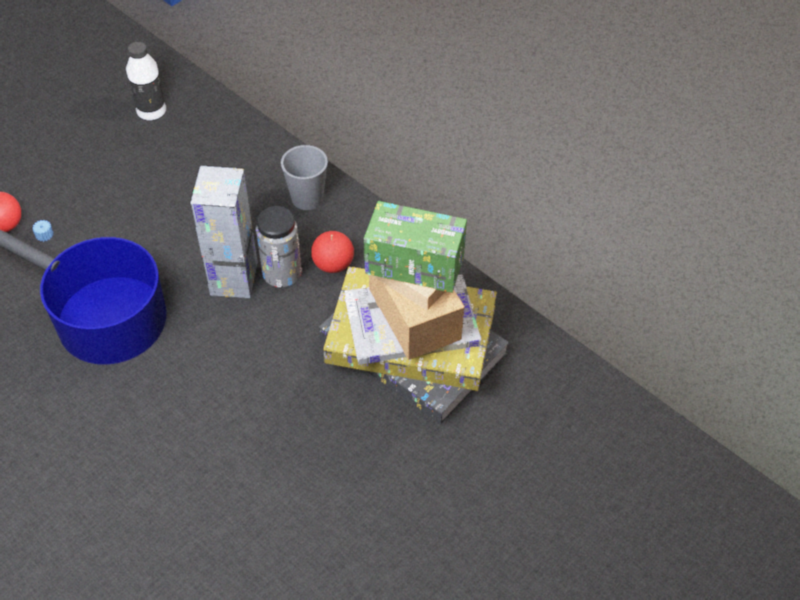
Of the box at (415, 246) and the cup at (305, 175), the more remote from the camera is the cup.
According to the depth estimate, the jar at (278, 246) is 1.69 meters from the camera.
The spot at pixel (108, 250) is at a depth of 1.73 meters.
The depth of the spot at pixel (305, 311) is 1.74 meters.
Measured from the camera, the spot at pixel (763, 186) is 2.79 meters away.
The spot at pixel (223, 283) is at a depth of 1.73 meters.
